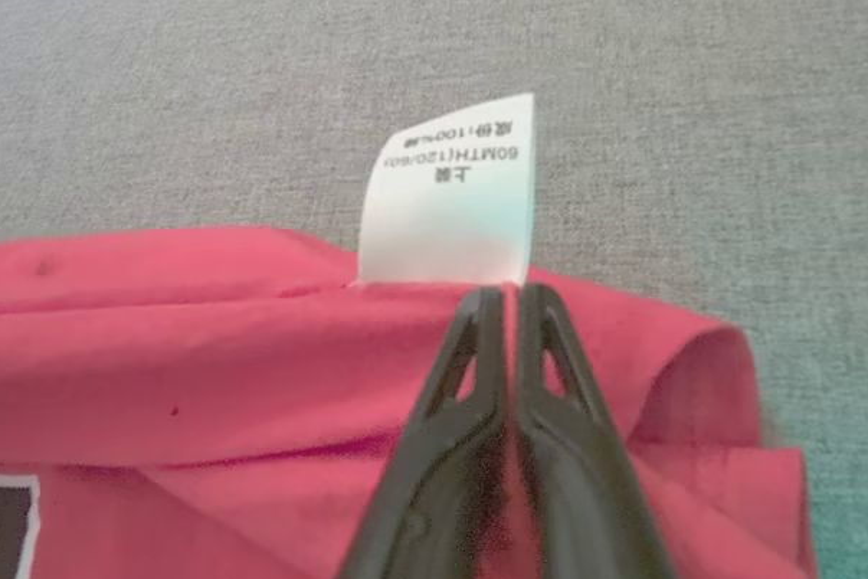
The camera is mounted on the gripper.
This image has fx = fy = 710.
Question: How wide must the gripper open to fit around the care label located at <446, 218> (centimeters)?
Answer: around 2.6 cm

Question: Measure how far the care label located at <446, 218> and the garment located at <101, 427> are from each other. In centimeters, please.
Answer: around 7.5 cm

